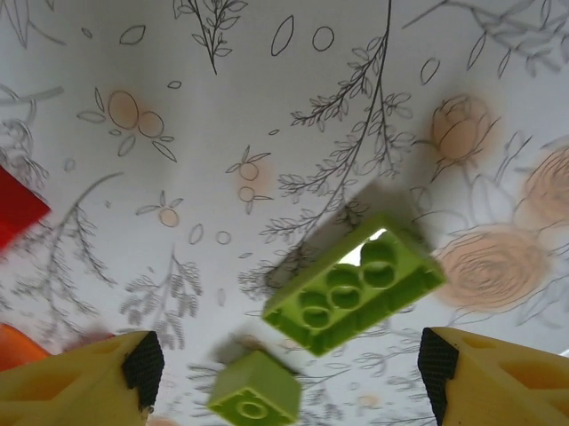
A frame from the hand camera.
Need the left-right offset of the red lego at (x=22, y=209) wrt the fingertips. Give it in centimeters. About 10.5 centimeters to the left, I think.
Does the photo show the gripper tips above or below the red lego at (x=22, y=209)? The gripper tips appear below the red lego at (x=22, y=209) in the photo.
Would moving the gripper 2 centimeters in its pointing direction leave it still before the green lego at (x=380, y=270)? yes
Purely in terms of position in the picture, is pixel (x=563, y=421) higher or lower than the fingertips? In the picture, pixel (x=563, y=421) appears lower than the fingertips.
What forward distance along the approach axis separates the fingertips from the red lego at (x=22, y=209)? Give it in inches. 2.1 inches from the fingertips.
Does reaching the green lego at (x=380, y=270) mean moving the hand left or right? Right, that's it.
